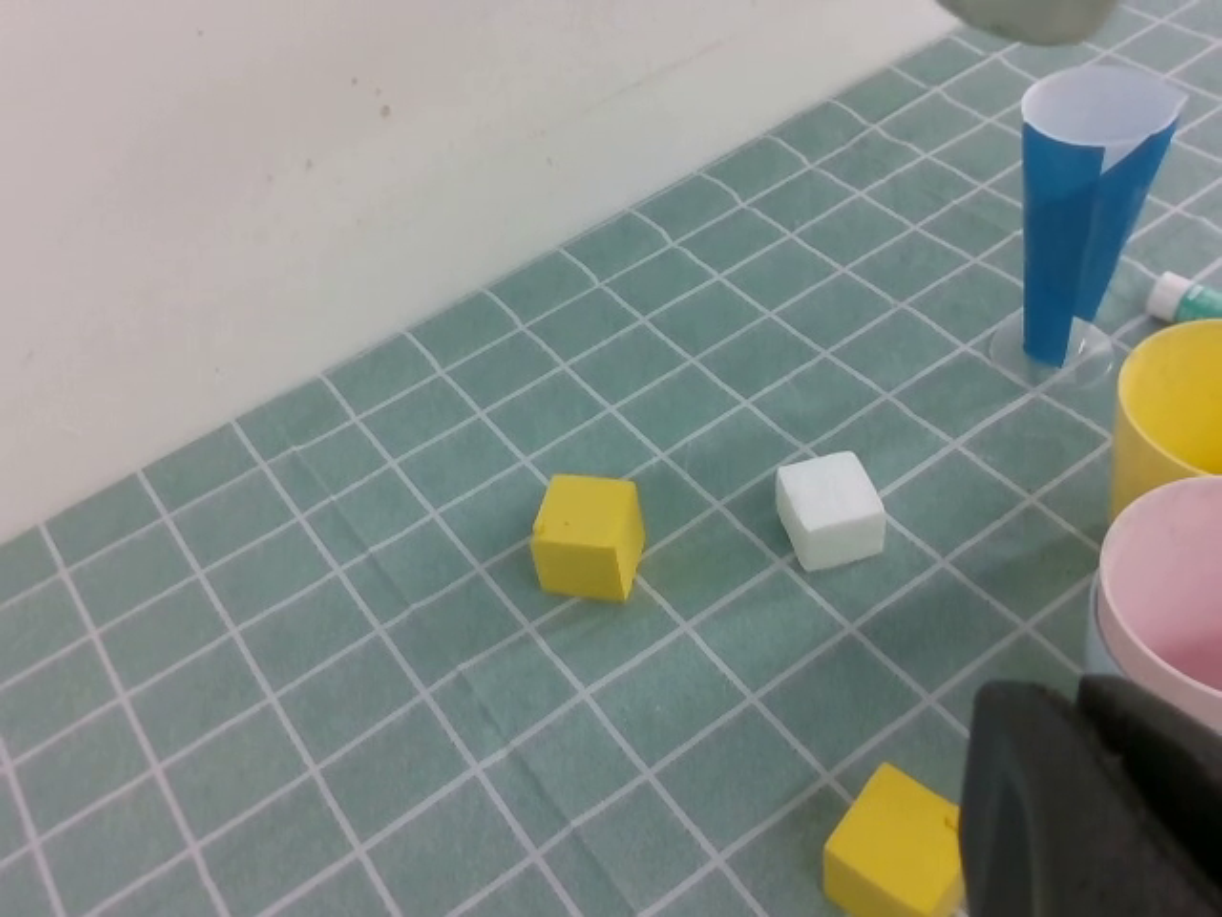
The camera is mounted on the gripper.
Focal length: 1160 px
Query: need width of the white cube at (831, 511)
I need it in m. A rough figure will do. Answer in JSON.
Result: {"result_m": 0.04}
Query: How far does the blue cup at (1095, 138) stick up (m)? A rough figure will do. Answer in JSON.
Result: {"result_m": 0.13}
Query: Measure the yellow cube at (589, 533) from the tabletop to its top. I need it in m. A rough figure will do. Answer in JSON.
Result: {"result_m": 0.04}
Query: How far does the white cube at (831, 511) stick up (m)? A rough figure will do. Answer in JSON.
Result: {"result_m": 0.03}
